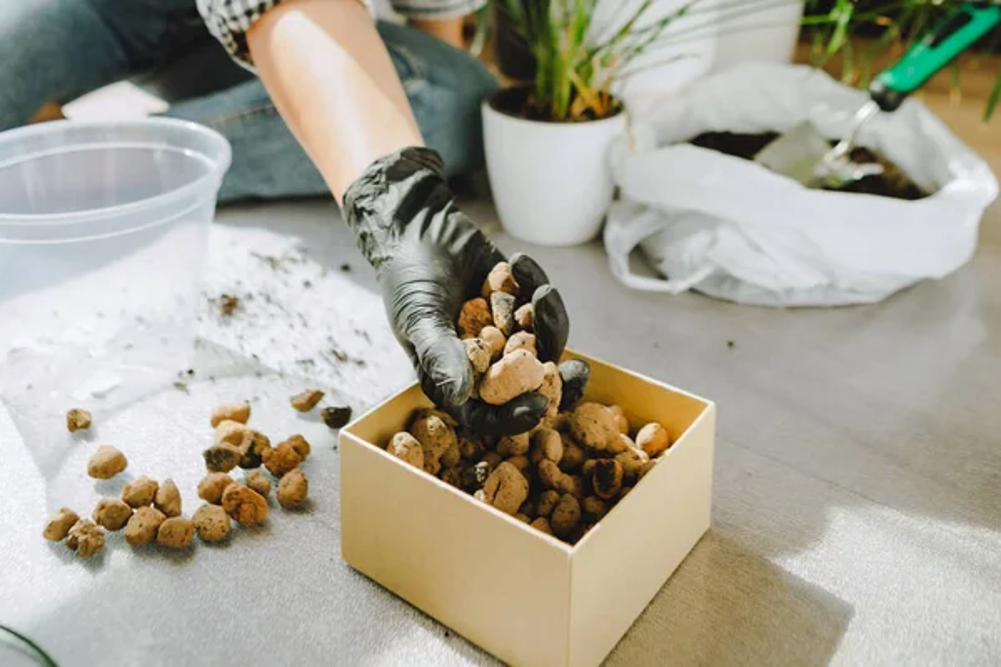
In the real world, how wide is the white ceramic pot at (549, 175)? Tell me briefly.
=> Somewhere near 13.8 centimetres.
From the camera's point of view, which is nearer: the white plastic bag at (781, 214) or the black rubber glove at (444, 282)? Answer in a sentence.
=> The black rubber glove is closest.
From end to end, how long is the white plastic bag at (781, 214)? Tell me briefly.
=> About 29.1 centimetres, I think.
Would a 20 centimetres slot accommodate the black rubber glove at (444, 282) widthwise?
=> Yes.
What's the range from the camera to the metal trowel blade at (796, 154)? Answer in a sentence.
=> It's roughly 119.6 centimetres from the lens.
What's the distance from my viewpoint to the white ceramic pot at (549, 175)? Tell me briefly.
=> Looks like 119.4 centimetres.
